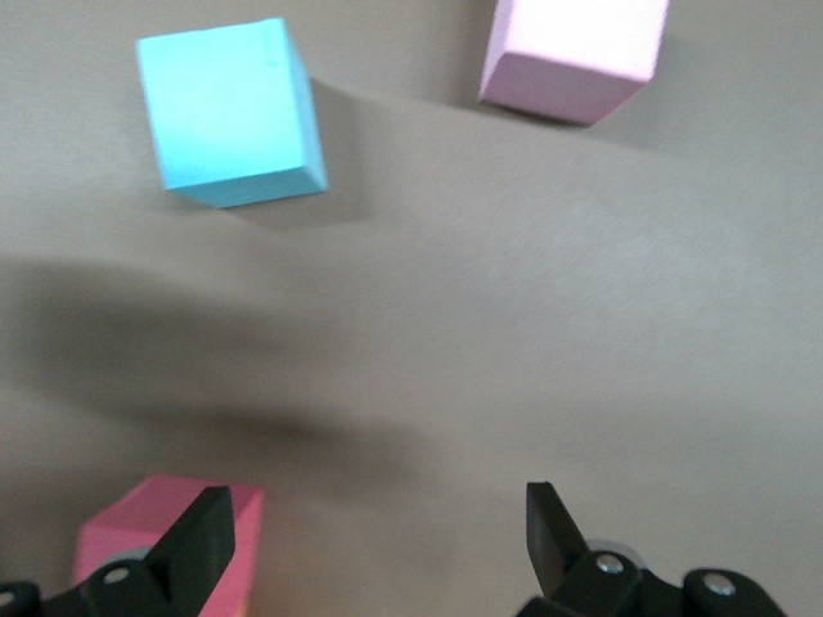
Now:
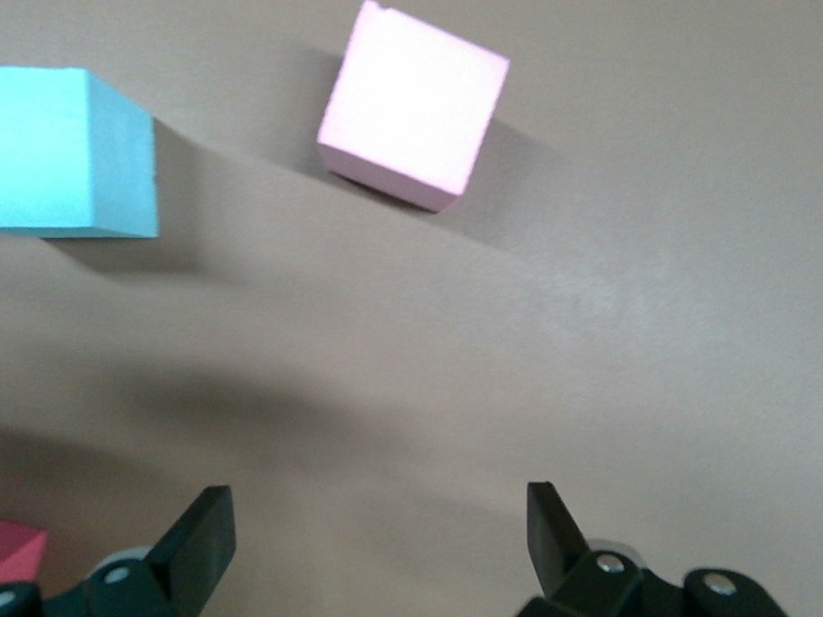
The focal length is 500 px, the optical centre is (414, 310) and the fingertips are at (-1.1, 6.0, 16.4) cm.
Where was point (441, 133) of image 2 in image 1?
[623, 21]
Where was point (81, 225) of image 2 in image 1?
[293, 166]
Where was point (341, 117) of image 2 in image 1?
[523, 23]
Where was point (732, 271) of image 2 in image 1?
out of view
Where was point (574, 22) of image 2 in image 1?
out of view
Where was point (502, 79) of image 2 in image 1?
out of view
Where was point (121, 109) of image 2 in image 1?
[298, 63]
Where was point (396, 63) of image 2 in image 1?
out of view
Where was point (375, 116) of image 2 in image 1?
[556, 16]
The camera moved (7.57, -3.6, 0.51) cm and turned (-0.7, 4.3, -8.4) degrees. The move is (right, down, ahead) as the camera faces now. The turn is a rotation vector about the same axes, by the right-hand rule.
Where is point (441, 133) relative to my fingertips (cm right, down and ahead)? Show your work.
Match in image 1: (623, 21)
Lens distortion: small
Without the rotation = (623, 21) rotated by (0.7, -4.3, 8.4) degrees = (620, 52)
Disparity in x = 620 - 441 = 179 px
Pixels from centre = 620 - 414 = 206 px
Depth = (focal length · move right - pixels from centre · move ahead) / disparity = (500 · 7.57 - 206 · 0.51) / 179 = (3785 - 105.06) / 179 = 3679.94 / 179 = 20.6 cm
Right of the camera = (x - centre x) · depth / focal length = (441 - 414) · 20.6 / 500 = 1.1 cm
Down from the camera = (y - centre y) · depth / focal length = (133 - 310) · 20.6 / 500 = -7.3 cm
Offset = (right, down, depth) - fingertips = (1.1, -7.3, 20.6) - (-1.1, 6.0, 16.4) = (2.2, -13.3, 4.2) cm
If I closed now, would that point be between the fingertips? no
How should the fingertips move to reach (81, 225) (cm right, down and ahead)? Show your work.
Match in image 1: (293, 166)
Lens distortion: small
Without the rotation = (293, 166) rotated by (0.7, -4.3, 8.4) degrees = (276, 137)
Disparity in x = 276 - 81 = 195 px
Pixels from centre = 276 - 414 = -138 px
Depth = (focal length · move right - pixels from centre · move ahead) / disparity = (500 · 7.57 - (-138) · 0.51) / 195 = (3785 - (-70.38)) / 195 = 3855.38 / 195 = 19.8 cm
Right of the camera ≈ -13.4 cm
Down from the camera ≈ -3.4 cm
Offset = (right, down, depth) - fingertips = (-13.4, -3.4, 19.8) - (-1.1, 6.0, 16.4) = (-12.3, -9.4, 3.4) cm
If I closed now, would that point be between the fingertips? no
